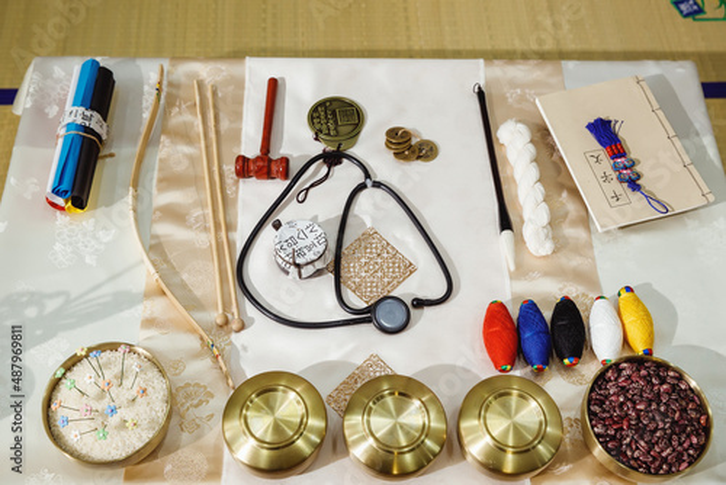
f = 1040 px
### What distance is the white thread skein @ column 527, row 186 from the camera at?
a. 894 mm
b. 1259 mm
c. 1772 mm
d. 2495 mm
b.

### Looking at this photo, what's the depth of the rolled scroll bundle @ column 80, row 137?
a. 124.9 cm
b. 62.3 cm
a.

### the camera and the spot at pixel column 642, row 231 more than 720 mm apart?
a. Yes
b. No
a.

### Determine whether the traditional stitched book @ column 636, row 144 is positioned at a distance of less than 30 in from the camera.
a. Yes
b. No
b.

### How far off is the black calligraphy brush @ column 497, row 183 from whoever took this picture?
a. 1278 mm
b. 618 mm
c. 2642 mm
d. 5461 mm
a.

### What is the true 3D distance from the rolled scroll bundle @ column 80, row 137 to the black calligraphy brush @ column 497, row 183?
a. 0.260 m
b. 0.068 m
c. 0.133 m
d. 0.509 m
d.

